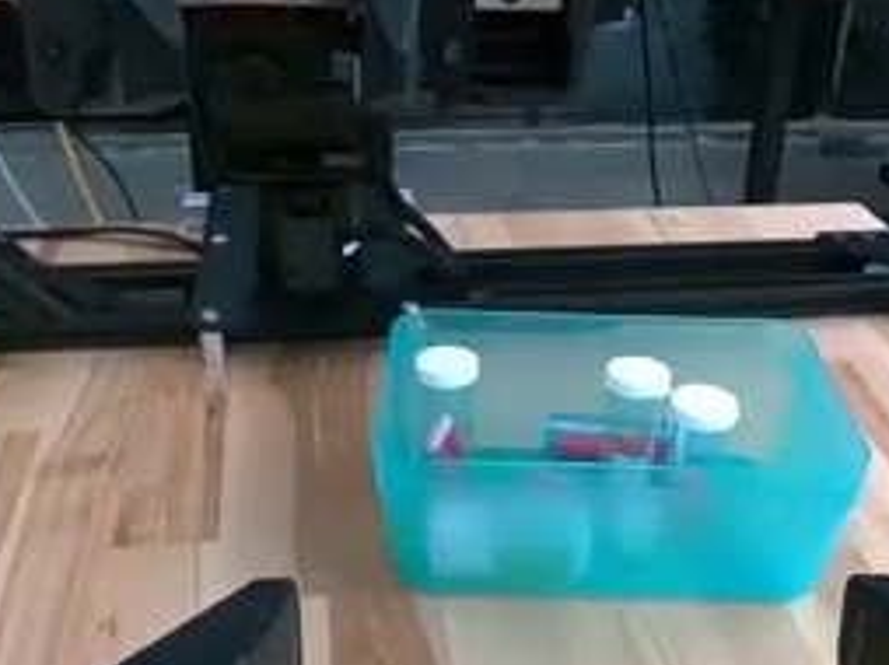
Query: What's the actual width across the teal bin (meters)? Just the number.
Result: 0.178
Query: Give the depth of the teal bin relative to the camera. (in meters) Just the number.
Result: 0.414
Query: How far away does the cap located at column 442, row 362 sit from the point where this was shot (meters)? Just the number.
Result: 0.471
Query: Quick check: how far is the cap located at column 442, row 362 from the teal bin located at column 537, row 512 (meters)? Just the number.
Result: 0.089
